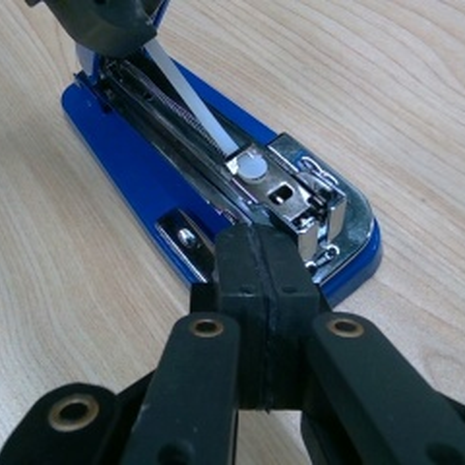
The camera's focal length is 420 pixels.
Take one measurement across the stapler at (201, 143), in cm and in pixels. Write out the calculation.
Actual span ≈ 5.3 cm
Edges: (134, 211), (238, 107)
Apparent span = sqrt((238 - 134)^2 + (211 - 107)^2) = 147 px
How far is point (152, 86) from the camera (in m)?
0.14
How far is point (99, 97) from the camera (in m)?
0.16
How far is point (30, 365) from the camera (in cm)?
12.7
